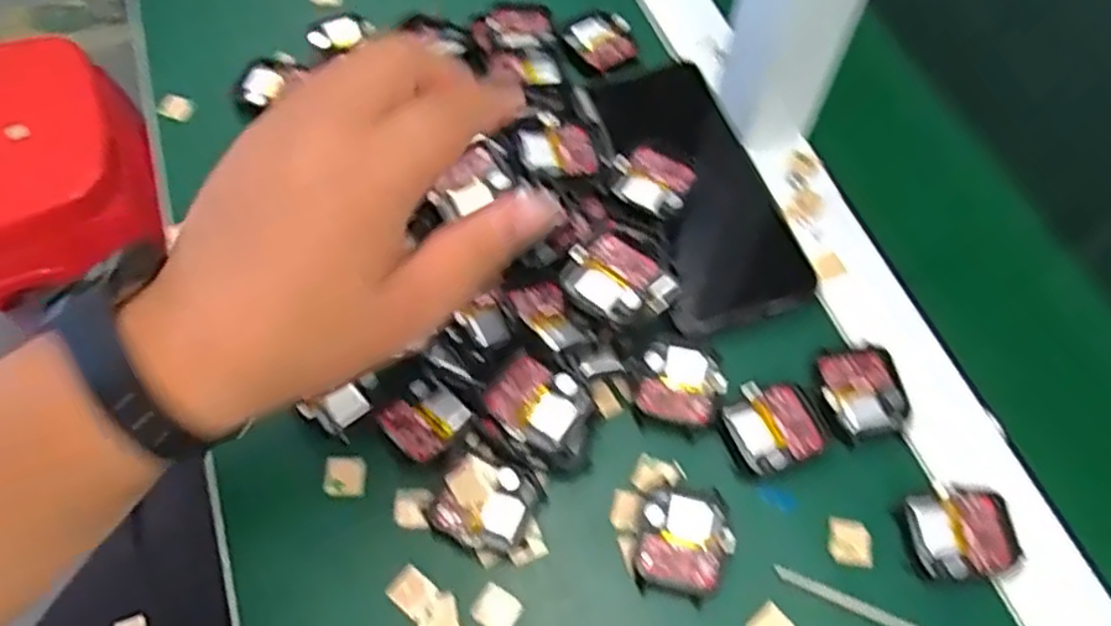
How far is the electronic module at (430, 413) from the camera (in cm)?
36.1
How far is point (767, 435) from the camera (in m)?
0.36
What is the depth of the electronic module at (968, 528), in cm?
33.9
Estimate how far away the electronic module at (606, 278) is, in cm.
37.7
